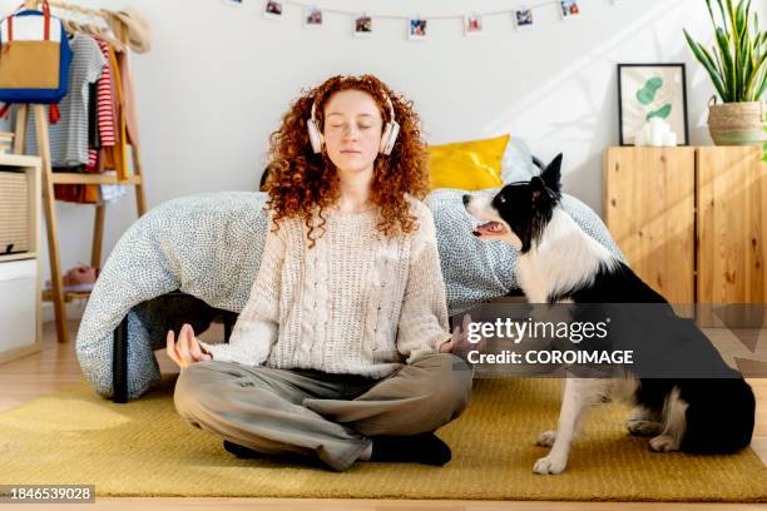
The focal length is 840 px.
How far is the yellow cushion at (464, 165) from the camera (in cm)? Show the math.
Edge pixels: (427, 149), (510, 138)
True size ≈ 36.5 cm
Apparent size = √((510 − 427)² + (149 − 138)²) = 84 px
Distance from the camera = focal length × true size / apparent size = 840 × 36.5 / 84 = 365.0 cm
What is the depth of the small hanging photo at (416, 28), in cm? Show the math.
Edge pixels: (417, 18), (417, 39)
True size ≈ 10.2 cm
Apparent size = 39 − 18 = 21 px
Distance from the camera = focal length × true size / apparent size = 840 × 10.2 / 21 = 408.0 cm
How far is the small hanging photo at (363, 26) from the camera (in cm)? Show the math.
Edge pixels: (363, 15), (363, 35)
True size ≈ 9.8 cm
Apparent size = 35 − 15 = 20 px
Distance from the camera = focal length × true size / apparent size = 840 × 9.8 / 20 = 411.6 cm
